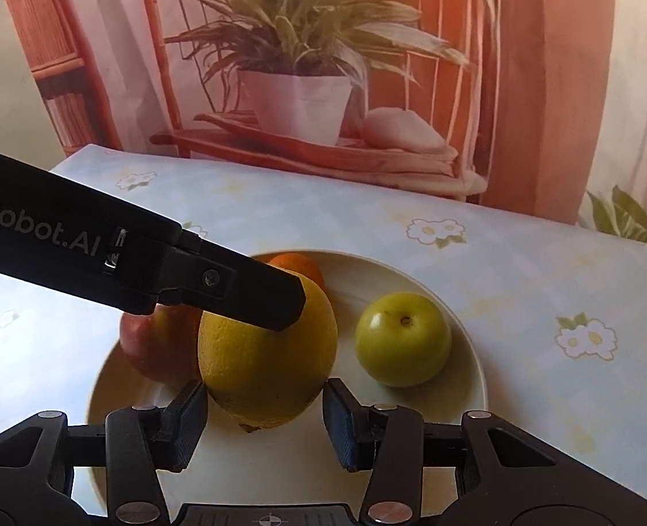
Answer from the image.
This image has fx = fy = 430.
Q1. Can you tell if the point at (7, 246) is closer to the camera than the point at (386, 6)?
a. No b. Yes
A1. b. Yes

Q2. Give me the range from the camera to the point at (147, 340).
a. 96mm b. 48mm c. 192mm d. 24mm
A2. c. 192mm

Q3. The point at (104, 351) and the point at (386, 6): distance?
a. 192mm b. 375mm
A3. b. 375mm

